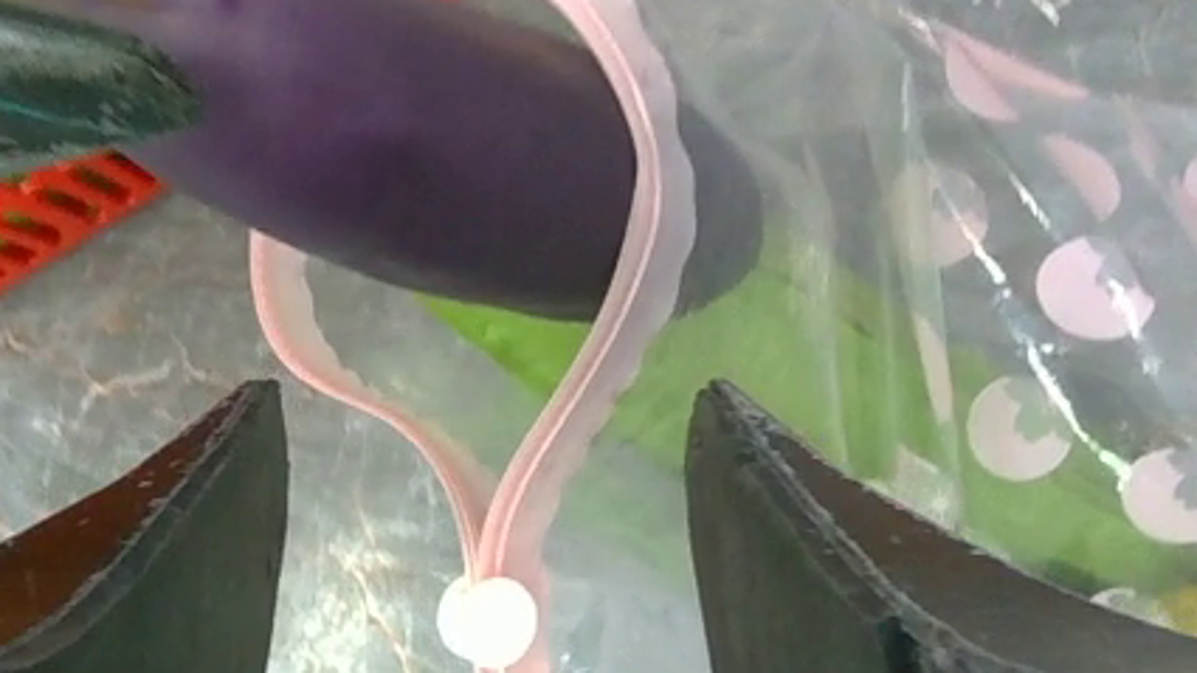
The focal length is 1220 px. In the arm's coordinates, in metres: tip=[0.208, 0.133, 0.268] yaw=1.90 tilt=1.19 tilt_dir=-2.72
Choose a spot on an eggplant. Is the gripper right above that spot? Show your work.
Eggplant: at (409, 136)
Spot straight below the gripper: (679, 546)
Offset right in the picture ≈ -0.005 m
Offset up in the picture ≈ 0.028 m
Picture right, in the arm's axes = (cos(yaw), sin(yaw)) = (cos(1.90), sin(1.90)) = (-0.323, 0.946)
Picture up, in the arm's axes = (-sin(yaw), cos(yaw)) = (-0.946, -0.323)
Move = offset right * picture right + offset up * picture up = -0.005 * (-0.323, 0.946) + 0.028 * (-0.946, -0.323) = (-0.025, -0.014) m
Target = tip + move = (0.208, 0.133) + (-0.025, -0.014) = (0.183, 0.119) m
Length of the move = sqrt((-0.025)^2 + (-0.014)^2) = 0.029 m
Lined up (within 0.02 m)? 0.029 >= 0.02, so no
